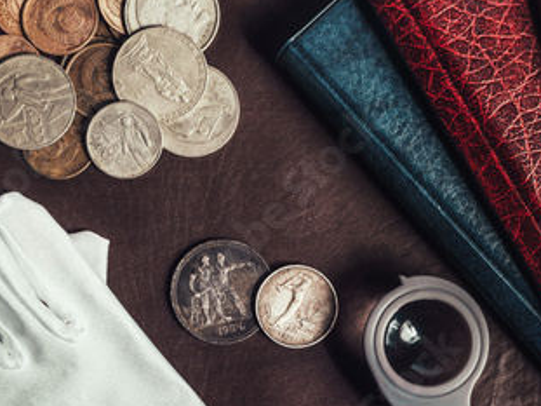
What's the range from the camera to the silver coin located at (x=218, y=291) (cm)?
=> Maybe 28.6 cm.
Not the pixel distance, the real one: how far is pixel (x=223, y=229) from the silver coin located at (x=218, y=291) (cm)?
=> approx 2.1 cm
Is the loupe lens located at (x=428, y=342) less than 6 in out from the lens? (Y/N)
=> N
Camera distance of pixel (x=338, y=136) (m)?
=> Roughly 0.292 m from the viewpoint.
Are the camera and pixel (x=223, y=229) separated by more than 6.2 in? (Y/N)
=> Y
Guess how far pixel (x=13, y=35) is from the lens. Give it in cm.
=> Maybe 28.1 cm.
